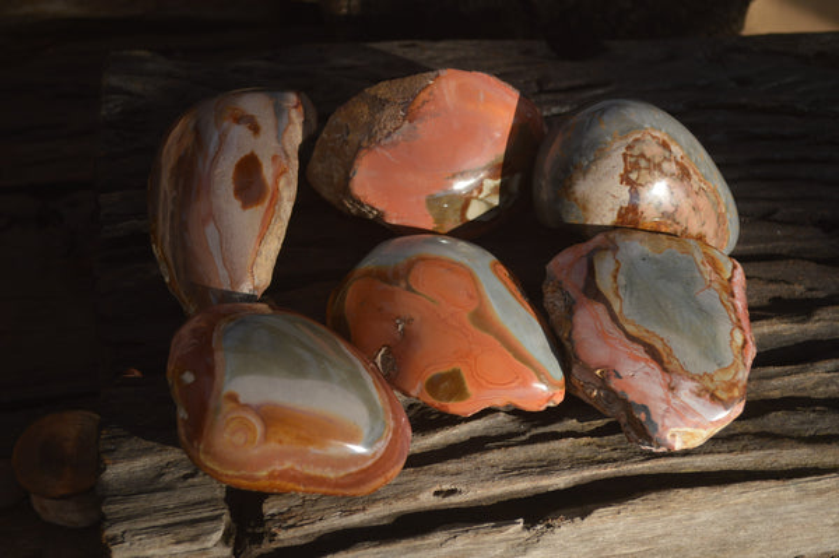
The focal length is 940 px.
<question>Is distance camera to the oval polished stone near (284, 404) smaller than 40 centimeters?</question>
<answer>Yes</answer>
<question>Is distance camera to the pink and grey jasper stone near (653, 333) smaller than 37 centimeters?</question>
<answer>Yes</answer>
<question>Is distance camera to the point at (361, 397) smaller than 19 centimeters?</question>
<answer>No</answer>
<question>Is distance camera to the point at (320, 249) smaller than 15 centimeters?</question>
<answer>No</answer>
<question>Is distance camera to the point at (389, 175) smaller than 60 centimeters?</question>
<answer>Yes</answer>
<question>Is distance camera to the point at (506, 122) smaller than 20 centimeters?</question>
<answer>No</answer>
